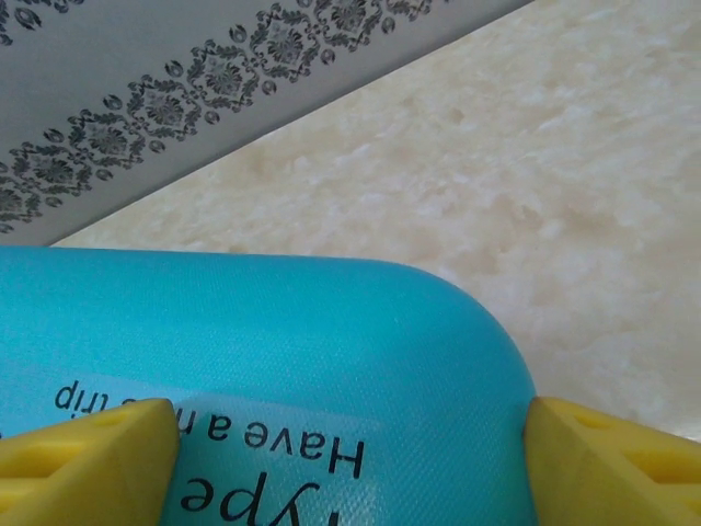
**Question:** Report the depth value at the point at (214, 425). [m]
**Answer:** Its depth is about 0.10 m.

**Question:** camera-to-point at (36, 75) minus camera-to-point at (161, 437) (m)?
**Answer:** The point at (36, 75) sits 0.23 m further back.

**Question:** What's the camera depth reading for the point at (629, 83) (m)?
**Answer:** I'd estimate 0.33 m.

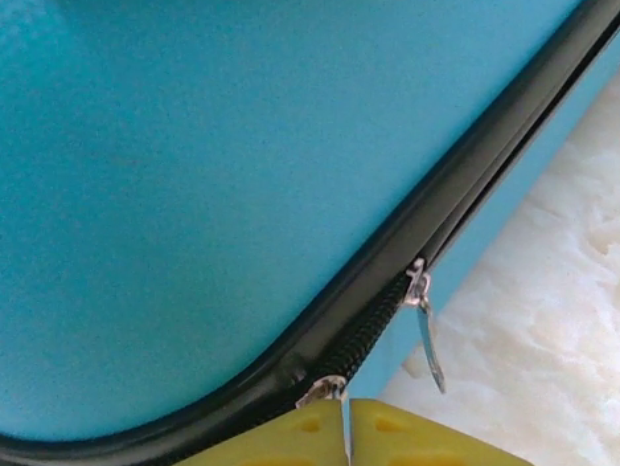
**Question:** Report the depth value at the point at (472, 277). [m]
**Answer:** Its depth is about 0.24 m.

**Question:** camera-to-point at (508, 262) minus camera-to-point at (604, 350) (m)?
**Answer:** The point at (508, 262) sits 0.03 m further back.

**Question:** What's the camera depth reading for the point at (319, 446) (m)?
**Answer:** I'd estimate 0.07 m.

